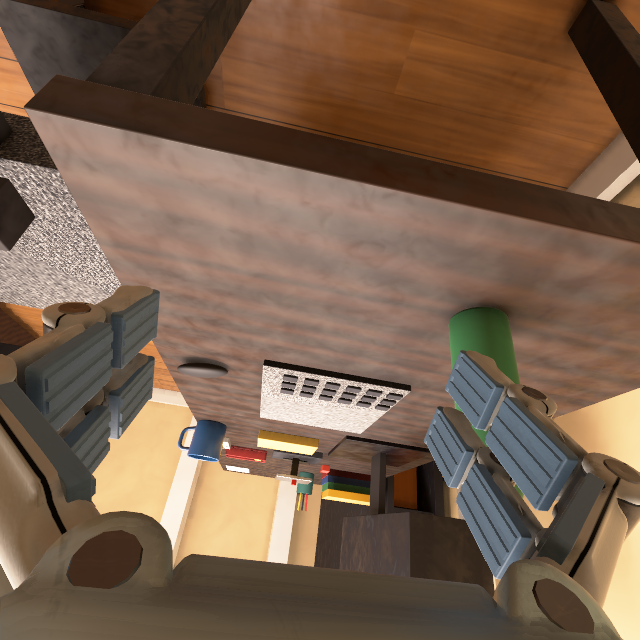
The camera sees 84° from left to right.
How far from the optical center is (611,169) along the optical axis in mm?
925

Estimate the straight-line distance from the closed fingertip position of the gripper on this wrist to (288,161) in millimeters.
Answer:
197

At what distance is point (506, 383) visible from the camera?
0.123 metres

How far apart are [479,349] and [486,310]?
5.0 centimetres

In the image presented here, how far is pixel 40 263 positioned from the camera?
0.722 meters

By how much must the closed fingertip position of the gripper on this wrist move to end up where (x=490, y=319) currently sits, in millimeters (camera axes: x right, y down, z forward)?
(192, -22, 240)

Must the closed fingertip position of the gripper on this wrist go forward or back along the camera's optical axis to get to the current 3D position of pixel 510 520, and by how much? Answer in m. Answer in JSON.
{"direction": "back", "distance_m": 0.043}

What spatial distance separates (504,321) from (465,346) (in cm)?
5.4

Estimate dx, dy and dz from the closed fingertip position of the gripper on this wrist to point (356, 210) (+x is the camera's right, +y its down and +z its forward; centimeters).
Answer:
(3.7, -11.6, 15.8)

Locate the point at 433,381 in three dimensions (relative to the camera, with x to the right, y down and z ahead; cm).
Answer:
(19.1, 10.4, 59.6)

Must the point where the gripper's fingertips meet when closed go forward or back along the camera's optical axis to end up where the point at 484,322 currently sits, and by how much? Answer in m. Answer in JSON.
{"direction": "forward", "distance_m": 0.239}

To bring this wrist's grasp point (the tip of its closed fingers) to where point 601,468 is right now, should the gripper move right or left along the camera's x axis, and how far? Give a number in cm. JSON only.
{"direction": "right", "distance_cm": 7.5}

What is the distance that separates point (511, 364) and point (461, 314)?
7.5 centimetres

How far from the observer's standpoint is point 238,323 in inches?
19.84

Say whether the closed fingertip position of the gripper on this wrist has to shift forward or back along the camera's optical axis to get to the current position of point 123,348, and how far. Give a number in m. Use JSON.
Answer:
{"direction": "back", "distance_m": 0.037}

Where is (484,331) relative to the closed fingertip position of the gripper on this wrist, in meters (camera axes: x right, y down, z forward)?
(0.183, -0.010, 0.233)

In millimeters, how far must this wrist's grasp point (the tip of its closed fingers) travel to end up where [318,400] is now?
585

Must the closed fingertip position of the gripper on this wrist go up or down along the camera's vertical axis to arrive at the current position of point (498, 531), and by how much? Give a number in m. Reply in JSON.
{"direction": "down", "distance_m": 0.042}

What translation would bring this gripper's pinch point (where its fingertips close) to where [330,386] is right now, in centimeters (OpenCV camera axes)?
(2.4, 9.5, 47.6)

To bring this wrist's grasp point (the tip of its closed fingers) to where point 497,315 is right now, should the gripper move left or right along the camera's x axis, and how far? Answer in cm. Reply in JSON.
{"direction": "right", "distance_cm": 20.2}
